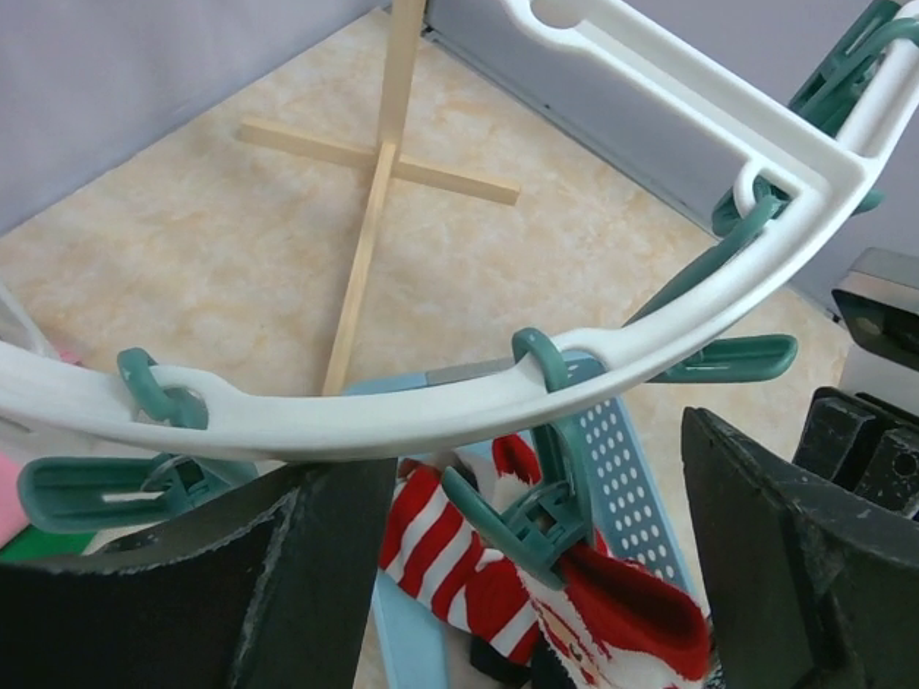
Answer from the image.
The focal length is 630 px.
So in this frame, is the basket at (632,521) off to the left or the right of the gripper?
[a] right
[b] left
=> [a]
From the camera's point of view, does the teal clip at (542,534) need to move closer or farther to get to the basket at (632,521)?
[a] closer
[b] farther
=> [b]
